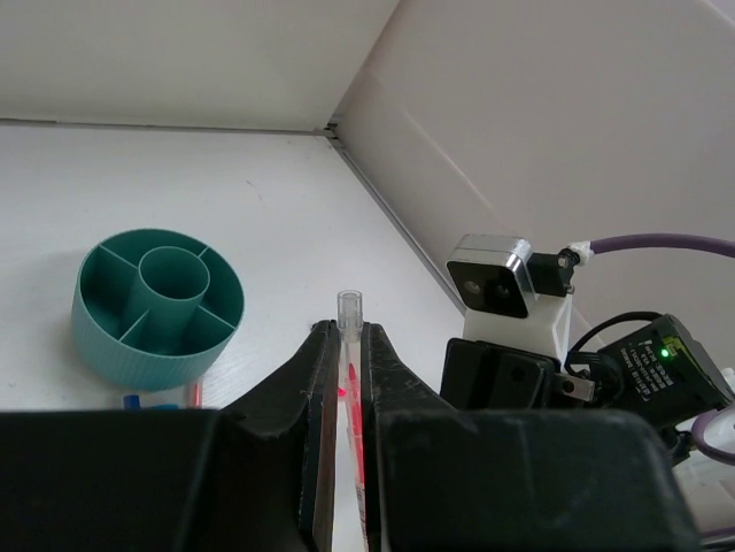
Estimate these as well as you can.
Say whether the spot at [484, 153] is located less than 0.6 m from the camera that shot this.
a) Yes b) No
b
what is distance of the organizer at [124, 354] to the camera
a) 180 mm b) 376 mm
b
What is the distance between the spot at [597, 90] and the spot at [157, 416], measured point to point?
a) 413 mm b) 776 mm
b
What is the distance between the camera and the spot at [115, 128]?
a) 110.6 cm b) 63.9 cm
b
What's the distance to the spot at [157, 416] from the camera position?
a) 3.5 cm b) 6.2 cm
a
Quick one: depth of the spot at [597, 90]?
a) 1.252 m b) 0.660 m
b
